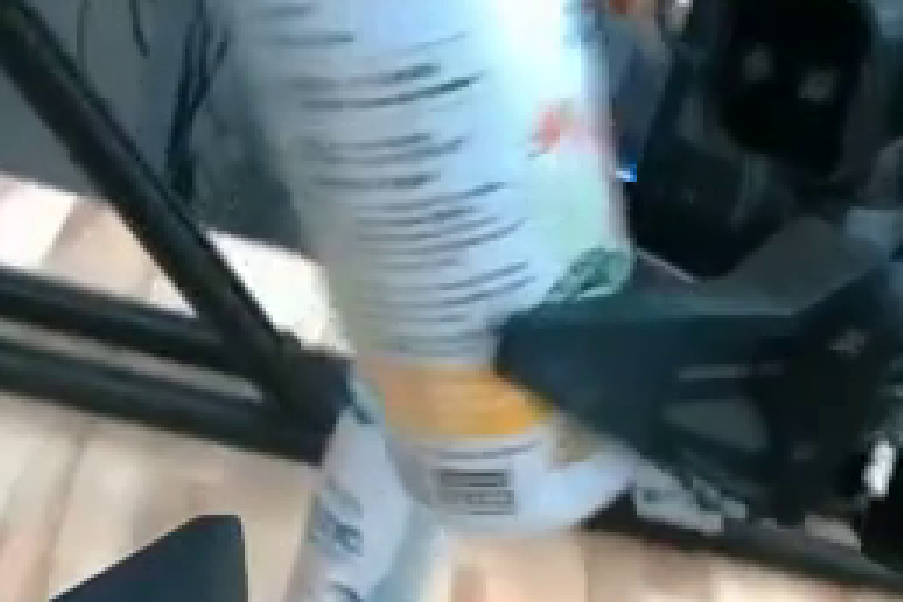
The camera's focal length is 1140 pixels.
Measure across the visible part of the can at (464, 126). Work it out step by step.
Physical span ≈ 5.5 cm
Endpoints: (276, 162), (603, 101)
Span in the image = sqrt((603 - 276)^2 + (162 - 101)^2) = 333 px
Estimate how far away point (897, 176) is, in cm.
25.6
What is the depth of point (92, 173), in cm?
48.3
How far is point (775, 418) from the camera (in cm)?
22.7
